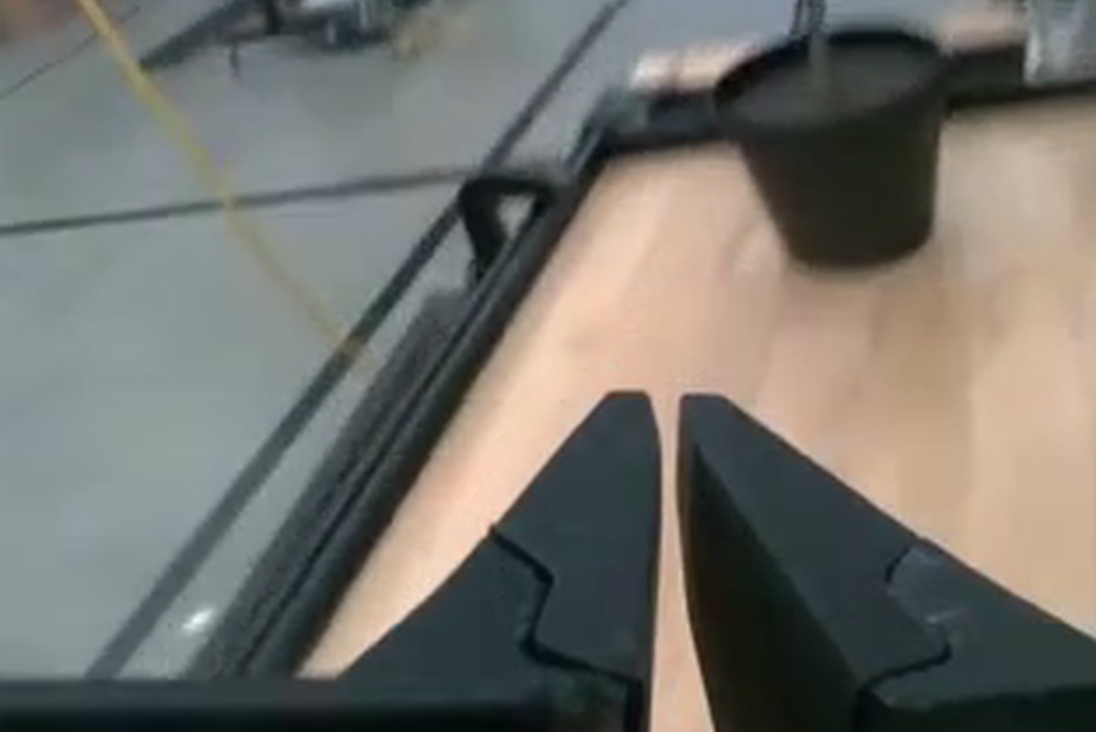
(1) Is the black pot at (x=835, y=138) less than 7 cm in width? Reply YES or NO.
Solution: NO
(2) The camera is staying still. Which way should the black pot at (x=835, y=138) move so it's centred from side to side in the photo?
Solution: left
